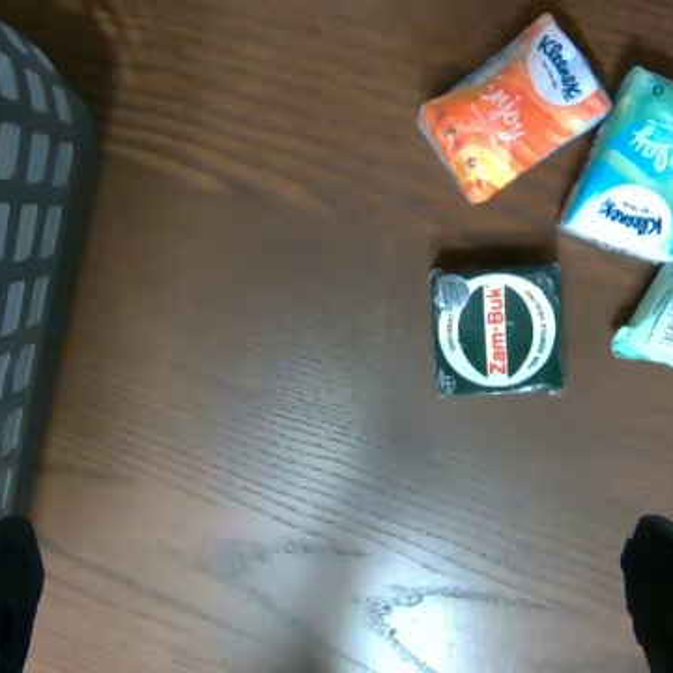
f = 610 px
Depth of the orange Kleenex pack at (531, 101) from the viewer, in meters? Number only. 0.268
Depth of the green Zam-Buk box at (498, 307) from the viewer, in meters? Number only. 0.293
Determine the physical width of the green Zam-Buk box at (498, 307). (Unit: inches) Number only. 2.4
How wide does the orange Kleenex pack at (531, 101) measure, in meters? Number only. 0.049
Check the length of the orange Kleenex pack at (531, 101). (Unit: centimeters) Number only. 7.4
